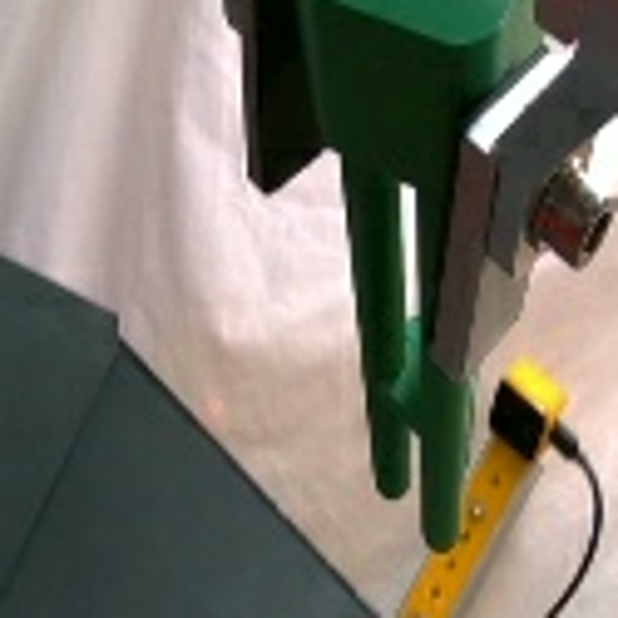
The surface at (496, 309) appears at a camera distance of 127 millimeters.
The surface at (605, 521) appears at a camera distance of 581 millimeters.
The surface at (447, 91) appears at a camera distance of 114 millimeters.
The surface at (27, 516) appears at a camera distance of 553 millimeters.
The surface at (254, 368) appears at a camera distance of 700 millimeters.
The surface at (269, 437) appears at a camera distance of 687 millimeters.
